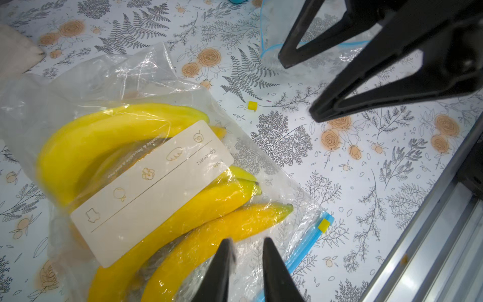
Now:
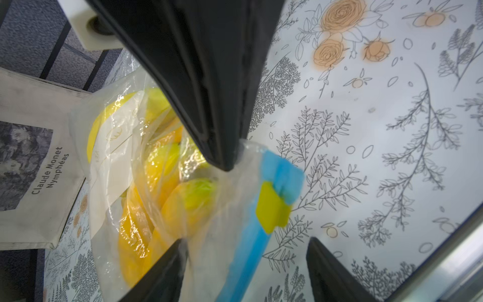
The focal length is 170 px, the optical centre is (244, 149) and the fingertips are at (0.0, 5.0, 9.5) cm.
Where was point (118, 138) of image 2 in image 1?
[177, 159]
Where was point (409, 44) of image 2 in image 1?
[369, 156]
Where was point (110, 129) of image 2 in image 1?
[172, 149]
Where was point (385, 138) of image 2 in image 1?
[357, 207]
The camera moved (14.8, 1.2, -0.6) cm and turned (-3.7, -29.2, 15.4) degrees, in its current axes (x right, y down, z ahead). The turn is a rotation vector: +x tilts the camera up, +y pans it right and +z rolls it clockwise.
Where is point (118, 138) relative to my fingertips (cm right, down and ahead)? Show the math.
Match in image 1: (177, 159)
Lens distortion: small
Without the rotation = (177, 159) rotated by (3.7, 29.2, -15.4) degrees = (269, 153)
Shift in x = 269 - 118 = 151 px
Pixels from centre = 269 - 244 = 25 px
Depth = (focal length · move right - pixels from centre · move ahead) / shift = (170 · 14.8 - 25 · (-0.6)) / 151 = (2516 - (-15)) / 151 = 2531 / 151 = 16.8 cm
Right of the camera = (x - centre x) · depth / focal length = (118 - 244) · 16.8 / 170 = -12.5 cm
Down from the camera = (y - centre y) · depth / focal length = (138 - 149) · 16.8 / 170 = -1.1 cm
Offset = (right, down, depth) - fingertips = (-12.5, -1.1, 16.8) - (0.0, 5.0, 9.5) = (-12.5, -6.1, 7.3) cm
Between the fingers? no
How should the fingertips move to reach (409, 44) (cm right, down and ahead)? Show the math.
Match in image 1: (369, 156)
Lens distortion: small
Without the rotation = (369, 156) rotated by (3.7, 29.2, -15.4) degrees = (610, 62)
Shift in x = 610 - 409 = 201 px
Pixels from centre = 610 - 244 = 366 px
Depth = (focal length · move right - pixels from centre · move ahead) / shift = (170 · 14.8 - 366 · (-0.6)) / 201 = (2516 - (-219.6)) / 201 = 2735.6 / 201 = 13.6 cm
Right of the camera ≈ 13.3 cm
Down from the camera ≈ -8.0 cm
Offset = (right, down, depth) - fingertips = (13.3, -8.0, 13.6) - (0.0, 5.0, 9.5) = (13.3, -13.0, 4.1) cm
Between the fingers? no
